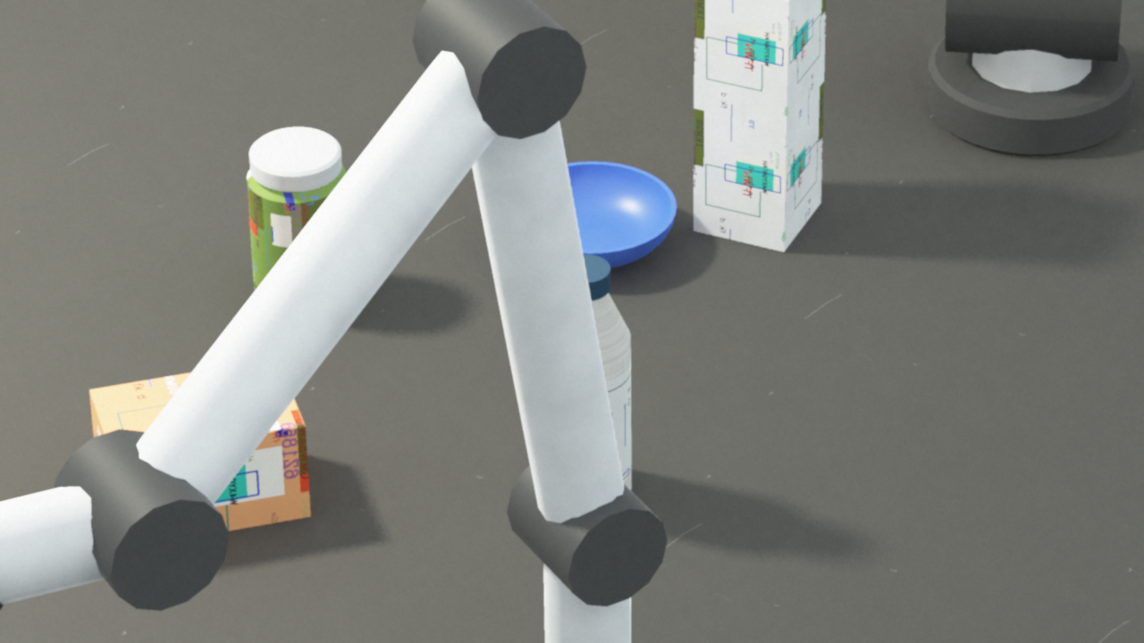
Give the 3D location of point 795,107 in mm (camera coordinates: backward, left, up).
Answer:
(-2739, -142, 136)

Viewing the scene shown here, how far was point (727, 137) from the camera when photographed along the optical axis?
2754 millimetres

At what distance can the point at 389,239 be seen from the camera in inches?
78.94

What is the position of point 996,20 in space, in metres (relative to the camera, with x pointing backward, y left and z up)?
(-2.838, -0.280, 0.199)

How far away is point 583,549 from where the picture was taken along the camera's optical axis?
2.201m

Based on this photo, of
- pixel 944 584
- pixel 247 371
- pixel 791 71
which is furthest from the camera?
pixel 791 71

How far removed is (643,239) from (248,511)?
382 millimetres

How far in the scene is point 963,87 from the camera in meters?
2.885

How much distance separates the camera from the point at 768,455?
2600 millimetres

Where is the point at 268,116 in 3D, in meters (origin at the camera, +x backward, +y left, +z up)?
(-2.931, 0.206, 0.139)

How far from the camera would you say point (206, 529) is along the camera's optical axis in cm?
195.3

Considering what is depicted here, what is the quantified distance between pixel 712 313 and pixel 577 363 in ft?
1.917

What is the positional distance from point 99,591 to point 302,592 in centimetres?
11.8

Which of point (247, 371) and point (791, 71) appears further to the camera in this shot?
point (791, 71)

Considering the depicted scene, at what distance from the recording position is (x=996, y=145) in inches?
113.19

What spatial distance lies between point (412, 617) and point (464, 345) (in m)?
0.277

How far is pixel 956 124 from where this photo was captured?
288.8cm

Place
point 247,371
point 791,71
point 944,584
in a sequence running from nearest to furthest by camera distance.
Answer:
point 247,371, point 944,584, point 791,71

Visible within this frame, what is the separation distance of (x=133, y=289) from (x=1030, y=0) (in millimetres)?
616

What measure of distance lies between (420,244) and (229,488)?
0.327m

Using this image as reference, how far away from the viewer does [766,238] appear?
9.133 feet

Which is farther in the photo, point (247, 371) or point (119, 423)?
point (119, 423)
